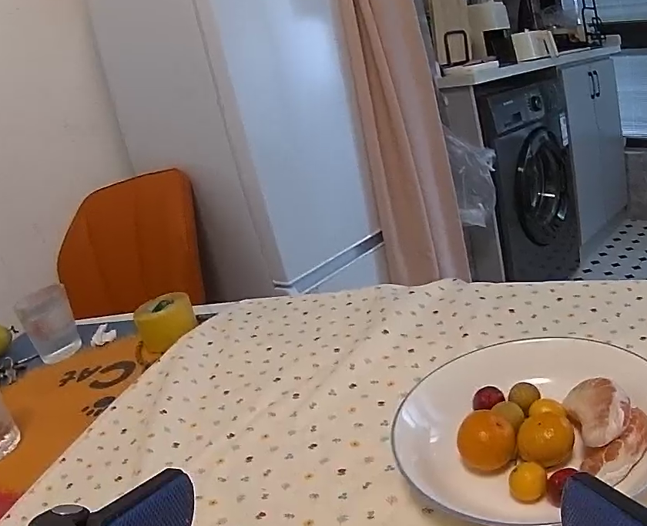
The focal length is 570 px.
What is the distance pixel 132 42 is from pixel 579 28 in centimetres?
205.9

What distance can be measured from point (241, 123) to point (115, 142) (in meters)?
0.539

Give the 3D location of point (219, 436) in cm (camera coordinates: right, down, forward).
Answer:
(-9.6, 15.5, 50.1)

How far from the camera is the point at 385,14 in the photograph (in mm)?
1316

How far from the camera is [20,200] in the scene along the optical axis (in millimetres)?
1335

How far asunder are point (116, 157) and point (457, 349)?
1.251 meters

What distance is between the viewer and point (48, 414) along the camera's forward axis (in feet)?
2.098

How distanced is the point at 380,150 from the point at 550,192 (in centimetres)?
92.2

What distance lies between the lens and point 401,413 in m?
0.403

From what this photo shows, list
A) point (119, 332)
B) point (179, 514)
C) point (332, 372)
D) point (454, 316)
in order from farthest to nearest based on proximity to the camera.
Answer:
point (119, 332) > point (454, 316) > point (332, 372) > point (179, 514)

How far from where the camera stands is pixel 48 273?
1.403 meters

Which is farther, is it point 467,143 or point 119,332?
point 467,143

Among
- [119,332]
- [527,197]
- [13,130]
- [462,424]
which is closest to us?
[462,424]

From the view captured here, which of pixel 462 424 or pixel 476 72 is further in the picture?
pixel 476 72

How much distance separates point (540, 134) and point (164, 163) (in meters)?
1.290

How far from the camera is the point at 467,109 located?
167.7cm

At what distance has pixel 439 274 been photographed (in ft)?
4.923

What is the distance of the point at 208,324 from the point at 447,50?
1375 mm

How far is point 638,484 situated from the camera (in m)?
0.294

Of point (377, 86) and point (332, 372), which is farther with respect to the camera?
point (377, 86)

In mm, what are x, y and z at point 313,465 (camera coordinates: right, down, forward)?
(-9, 158, 433)

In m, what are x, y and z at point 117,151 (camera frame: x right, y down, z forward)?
(-0.568, -0.317, 1.502)

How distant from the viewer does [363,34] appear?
131.7 centimetres
